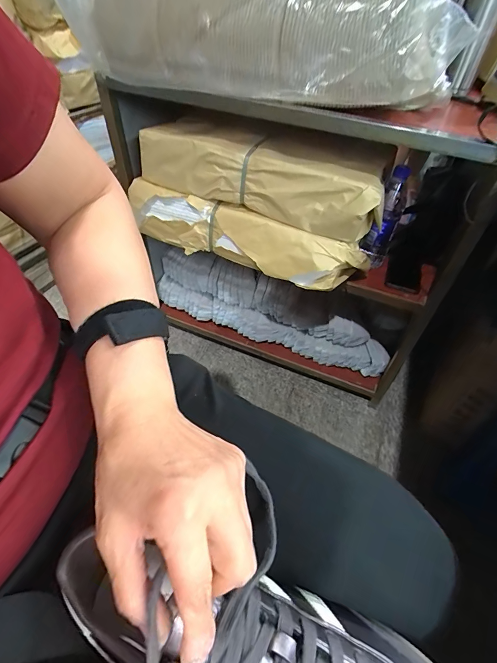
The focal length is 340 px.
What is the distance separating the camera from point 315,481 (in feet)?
0.841

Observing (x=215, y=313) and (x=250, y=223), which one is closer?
(x=250, y=223)

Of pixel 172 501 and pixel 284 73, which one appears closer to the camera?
pixel 172 501

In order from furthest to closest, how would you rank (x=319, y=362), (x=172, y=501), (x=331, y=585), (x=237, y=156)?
(x=319, y=362)
(x=237, y=156)
(x=331, y=585)
(x=172, y=501)

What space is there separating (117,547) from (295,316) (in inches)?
33.07

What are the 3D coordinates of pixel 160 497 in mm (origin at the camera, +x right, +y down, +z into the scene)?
(-41, 79, 163)

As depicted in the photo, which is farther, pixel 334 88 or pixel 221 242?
pixel 221 242

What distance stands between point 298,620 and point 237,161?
69.1cm

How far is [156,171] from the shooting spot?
2.495 feet

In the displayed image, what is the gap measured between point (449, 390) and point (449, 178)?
57.6 cm

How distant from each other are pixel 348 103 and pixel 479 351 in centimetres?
62.3

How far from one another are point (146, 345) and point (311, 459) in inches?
6.09

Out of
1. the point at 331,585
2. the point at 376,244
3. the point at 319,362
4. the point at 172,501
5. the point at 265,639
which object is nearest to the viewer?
the point at 172,501

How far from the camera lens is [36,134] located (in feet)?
0.692

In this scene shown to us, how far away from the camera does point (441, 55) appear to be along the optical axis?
0.476 m

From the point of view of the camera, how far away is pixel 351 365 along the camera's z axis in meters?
1.000

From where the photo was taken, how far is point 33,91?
20.1 cm

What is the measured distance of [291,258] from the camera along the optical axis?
2.308 feet

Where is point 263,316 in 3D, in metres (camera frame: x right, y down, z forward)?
(0.048, -0.047, 1.053)

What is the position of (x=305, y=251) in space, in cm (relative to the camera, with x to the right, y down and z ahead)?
(11.9, -16.5, 68.3)

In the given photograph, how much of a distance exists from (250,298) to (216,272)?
5.45 inches

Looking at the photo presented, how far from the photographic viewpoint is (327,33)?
52.9 cm

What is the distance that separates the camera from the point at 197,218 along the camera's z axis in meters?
0.765
